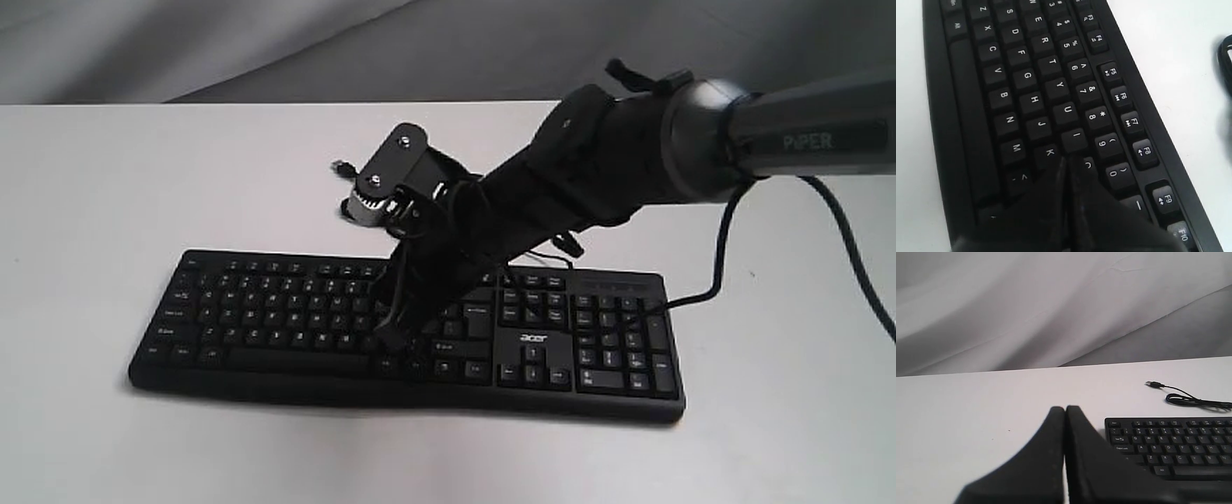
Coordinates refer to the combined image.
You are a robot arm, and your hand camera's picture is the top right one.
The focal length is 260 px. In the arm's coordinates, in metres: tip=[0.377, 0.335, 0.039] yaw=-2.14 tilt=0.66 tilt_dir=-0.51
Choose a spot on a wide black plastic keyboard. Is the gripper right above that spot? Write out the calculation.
Wide black plastic keyboard: pixel (1024, 79)
Going straight down, the gripper lands at: (1067, 190)
Gap right in the image ≈ -0.030 m
Gap up in the image ≈ 0.073 m
Image right, in the arm's axes = (cos(yaw), sin(yaw)) = (cos(-2.14), sin(-2.14)) = (-0.539, -0.842)
Image up, in the arm's axes = (-sin(yaw), cos(yaw)) = (0.842, -0.539)
Move = gap right · image right + gap up · image up = -0.030 · (-0.539, -0.842) + 0.073 · (0.842, -0.539) = (0.078, -0.014) m
New position = tip + move = (0.377, 0.335) + (0.078, -0.014) = (0.455, 0.321) m
Distance to move = √(0.078² + (-0.014)²) = 0.079 m
Lined up (within 0.02 m)? 0.079 ≥ 0.02, so no
